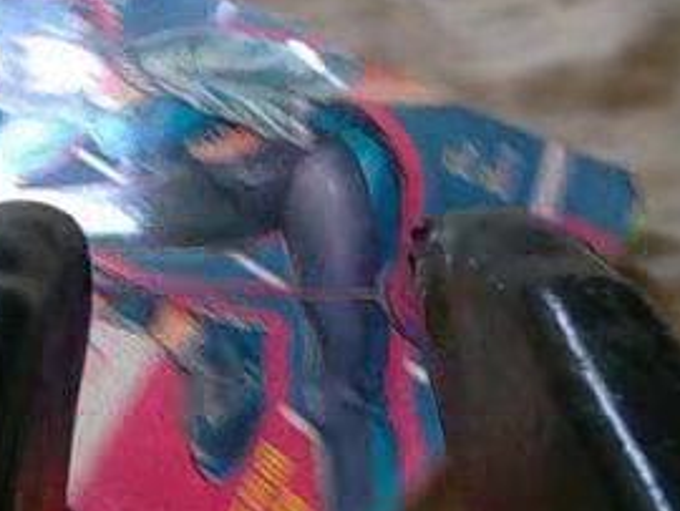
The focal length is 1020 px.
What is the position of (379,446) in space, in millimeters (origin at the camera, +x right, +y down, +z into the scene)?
(7, 39, 208)

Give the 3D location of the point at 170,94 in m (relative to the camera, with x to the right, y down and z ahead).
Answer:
(-0.049, -0.045, 0.280)

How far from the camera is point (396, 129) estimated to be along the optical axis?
0.27 meters

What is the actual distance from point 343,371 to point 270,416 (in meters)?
0.02

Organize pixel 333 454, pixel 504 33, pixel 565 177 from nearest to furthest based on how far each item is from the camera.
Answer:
1. pixel 333 454
2. pixel 565 177
3. pixel 504 33

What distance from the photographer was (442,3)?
1.085ft

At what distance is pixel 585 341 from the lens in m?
0.07

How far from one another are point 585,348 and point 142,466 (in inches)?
5.92

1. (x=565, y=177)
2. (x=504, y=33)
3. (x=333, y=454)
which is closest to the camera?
(x=333, y=454)

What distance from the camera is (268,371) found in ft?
0.72

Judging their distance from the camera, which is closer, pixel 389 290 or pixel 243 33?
pixel 389 290

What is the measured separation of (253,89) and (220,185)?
3.9 centimetres

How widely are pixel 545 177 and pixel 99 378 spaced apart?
118 millimetres

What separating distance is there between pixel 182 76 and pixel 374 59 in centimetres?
6.1

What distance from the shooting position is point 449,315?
9.9cm

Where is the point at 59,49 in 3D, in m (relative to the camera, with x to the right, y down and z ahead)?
(-0.085, -0.062, 0.293)

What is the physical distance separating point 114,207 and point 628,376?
19.9cm

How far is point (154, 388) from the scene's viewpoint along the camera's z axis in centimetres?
21.6

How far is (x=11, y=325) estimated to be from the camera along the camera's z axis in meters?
0.07

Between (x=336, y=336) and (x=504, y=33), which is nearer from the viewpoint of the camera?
(x=336, y=336)

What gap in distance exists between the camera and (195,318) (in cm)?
22.8

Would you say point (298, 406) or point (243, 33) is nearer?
point (298, 406)

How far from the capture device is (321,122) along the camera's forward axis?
27.1 centimetres
